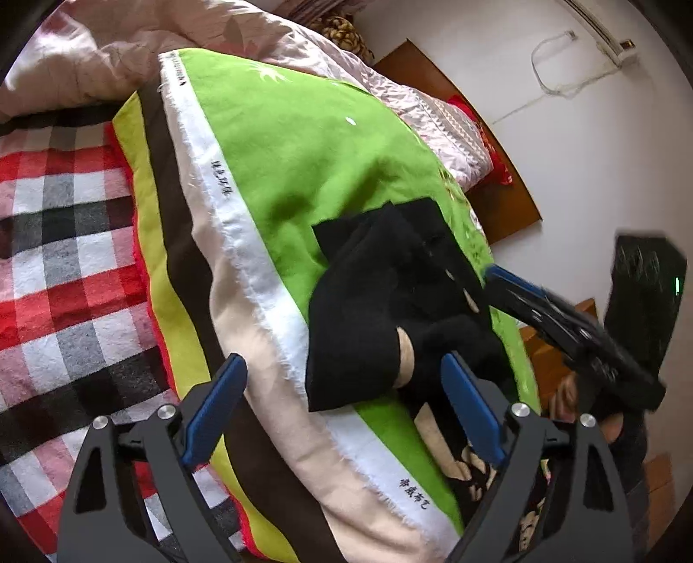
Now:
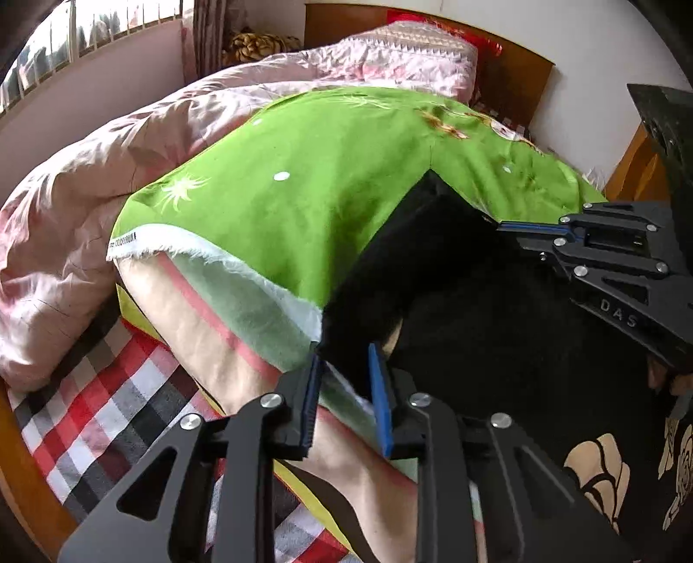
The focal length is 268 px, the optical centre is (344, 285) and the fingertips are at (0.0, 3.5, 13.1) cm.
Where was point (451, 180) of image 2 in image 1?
[442, 208]
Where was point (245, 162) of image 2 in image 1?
[329, 96]
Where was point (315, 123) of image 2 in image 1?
[383, 115]
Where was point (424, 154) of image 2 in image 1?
[432, 184]
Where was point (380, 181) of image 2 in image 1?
[406, 172]
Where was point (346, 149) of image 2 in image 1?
[394, 142]
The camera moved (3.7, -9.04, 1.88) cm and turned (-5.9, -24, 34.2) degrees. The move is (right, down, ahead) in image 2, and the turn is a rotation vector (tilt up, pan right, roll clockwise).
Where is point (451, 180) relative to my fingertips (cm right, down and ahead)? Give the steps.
Match in image 1: (442, 208)
Lens distortion: large, but it has little effect on this depth
Corrected for the turn = (442, 208) rotated by (5.9, 24, -34.2) degrees = (506, 61)
Parallax in y = 61 − 180 = -119 px
Pixels from centre = 61 − 285 = -224 px
Depth = (focal length × move down − pixels from centre × move ahead) ÷ parallax = (268 × (-9.04) − (-224) × 1.88) ÷ (-119) = (-2422.72 − (-421.12)) ÷ (-119) = -2001.6 ÷ (-119) = 16.8 cm
Right of the camera ≈ 7.5 cm
Down from the camera ≈ -7.4 cm
Offset = (right, down, depth) − fingertips = (7.5, -7.4, 16.8) − (0.0, 3.5, 13.1) = (7.5, -10.9, 3.7) cm
If I closed now, would that point be between the fingertips? no
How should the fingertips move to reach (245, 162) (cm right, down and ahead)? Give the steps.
Match in image 1: (329, 96)
Lens distortion: too large to triangulate
Estimated depth ≈ 18.6 cm
Right of the camera ≈ -7.8 cm
Down from the camera ≈ -9.7 cm
Offset = (right, down, depth) − fingertips = (-7.8, -9.7, 18.6) − (0.0, 3.5, 13.1) = (-7.8, -13.2, 5.5) cm
If I closed now, would that point be between the fingertips? no
